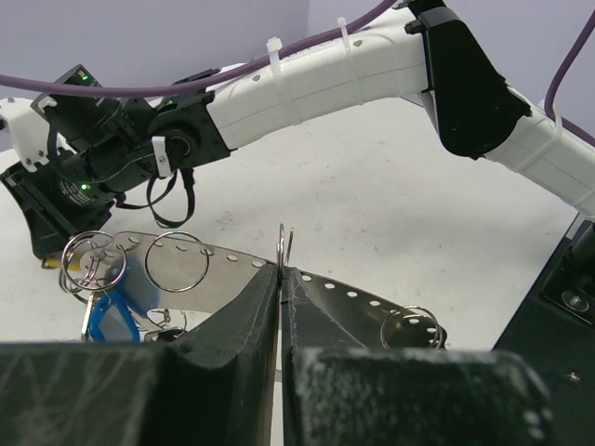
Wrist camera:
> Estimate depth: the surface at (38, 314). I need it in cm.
41.9 cm from the camera.
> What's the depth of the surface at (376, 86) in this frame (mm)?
Somewhere near 325 mm.
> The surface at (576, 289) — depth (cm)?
Around 49.4 cm.
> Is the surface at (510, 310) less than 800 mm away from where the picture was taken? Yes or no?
yes
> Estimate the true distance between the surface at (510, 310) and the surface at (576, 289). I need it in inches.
That's roughly 3.8 in.
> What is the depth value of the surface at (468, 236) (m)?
Estimated at 0.563 m.
